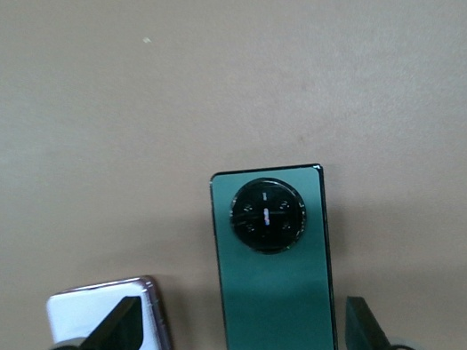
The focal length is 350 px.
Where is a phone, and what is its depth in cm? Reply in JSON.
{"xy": [268, 210], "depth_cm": 20.8}
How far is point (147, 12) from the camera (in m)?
0.224
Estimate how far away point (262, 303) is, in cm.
21.5
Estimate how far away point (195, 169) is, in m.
0.227
